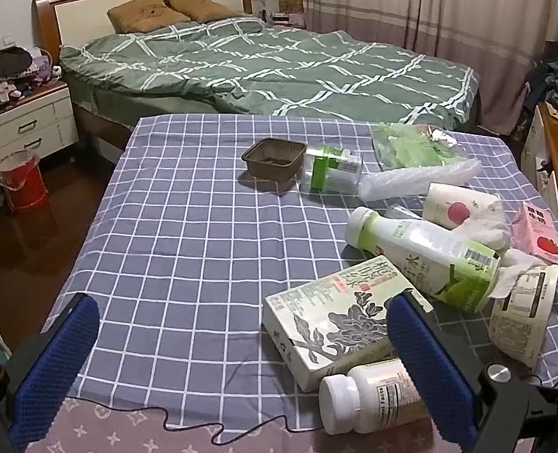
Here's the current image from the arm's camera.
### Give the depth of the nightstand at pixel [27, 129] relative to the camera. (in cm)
roughly 145.0 cm

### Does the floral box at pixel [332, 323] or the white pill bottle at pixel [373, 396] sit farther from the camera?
the floral box

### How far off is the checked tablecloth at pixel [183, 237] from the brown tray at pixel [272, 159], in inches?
roughly 6.7 in

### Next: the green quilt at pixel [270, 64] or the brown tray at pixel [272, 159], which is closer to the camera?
the brown tray

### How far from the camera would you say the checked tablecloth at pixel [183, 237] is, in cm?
roughly 34.8 cm

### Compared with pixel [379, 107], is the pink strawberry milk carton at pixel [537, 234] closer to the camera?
yes

